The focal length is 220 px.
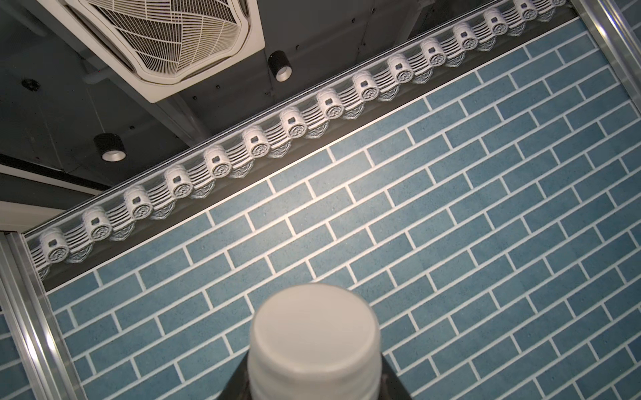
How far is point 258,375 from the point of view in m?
0.073

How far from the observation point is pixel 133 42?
4.039ft

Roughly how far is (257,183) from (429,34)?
0.455 metres

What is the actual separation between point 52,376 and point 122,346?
98 millimetres

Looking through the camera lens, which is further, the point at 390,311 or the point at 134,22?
the point at 134,22

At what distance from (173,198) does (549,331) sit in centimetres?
73.8

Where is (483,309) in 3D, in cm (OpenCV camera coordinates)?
(32.2, 15.9, 41.9)

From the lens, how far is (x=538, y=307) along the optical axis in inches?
16.68

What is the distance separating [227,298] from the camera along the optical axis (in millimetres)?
405

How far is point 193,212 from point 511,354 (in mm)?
638

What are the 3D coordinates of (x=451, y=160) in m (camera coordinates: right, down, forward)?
(0.274, -0.106, 0.439)

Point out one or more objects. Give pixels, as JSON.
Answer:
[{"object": "plastic bottle", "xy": [314, 342]}]

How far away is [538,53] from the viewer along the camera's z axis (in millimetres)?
468

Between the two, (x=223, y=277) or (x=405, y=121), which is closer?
(x=223, y=277)

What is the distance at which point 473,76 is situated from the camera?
0.456m

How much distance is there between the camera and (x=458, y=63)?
17.87 inches

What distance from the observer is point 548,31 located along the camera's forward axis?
1.554 ft

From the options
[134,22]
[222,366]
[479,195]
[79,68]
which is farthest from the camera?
[79,68]
